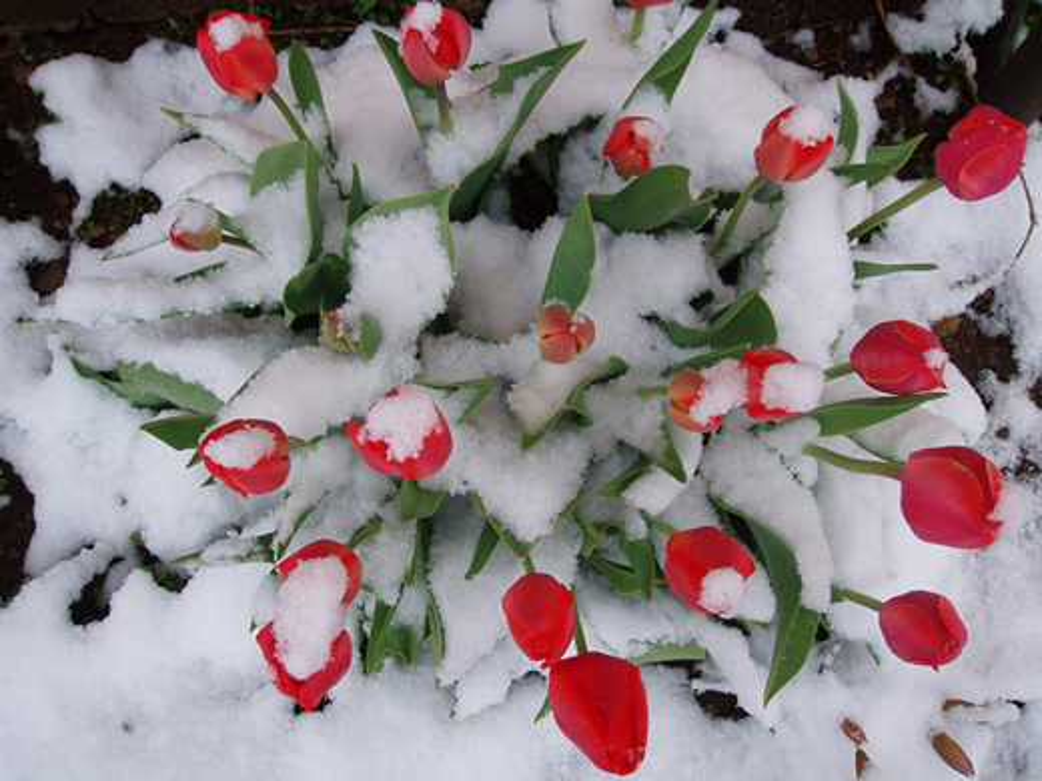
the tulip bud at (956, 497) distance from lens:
43.7 cm
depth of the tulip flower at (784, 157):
50.5 cm
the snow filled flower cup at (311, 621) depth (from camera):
45.3 cm
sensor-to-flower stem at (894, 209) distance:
57.3 cm
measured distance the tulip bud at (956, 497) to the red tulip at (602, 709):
19.3 cm
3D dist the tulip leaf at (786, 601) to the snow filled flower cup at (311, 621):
27.6 cm
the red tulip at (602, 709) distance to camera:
44.4 cm
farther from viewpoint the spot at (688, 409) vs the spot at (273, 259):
The spot at (273, 259)
